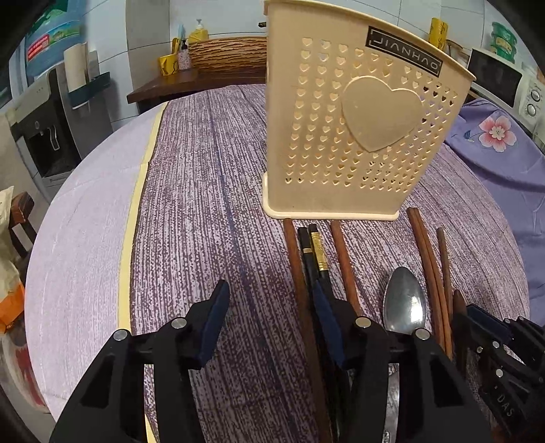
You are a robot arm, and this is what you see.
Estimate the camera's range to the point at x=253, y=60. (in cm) About 52.5 cm.
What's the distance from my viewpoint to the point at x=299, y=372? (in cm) 10.1 cm, roughly.
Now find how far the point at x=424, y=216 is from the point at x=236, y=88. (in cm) approx 45.3 cm
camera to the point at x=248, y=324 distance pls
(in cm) 11.8 cm, roughly.
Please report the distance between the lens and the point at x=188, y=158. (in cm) Somewhere near 21.9 cm.
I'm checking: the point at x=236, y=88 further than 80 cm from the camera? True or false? False
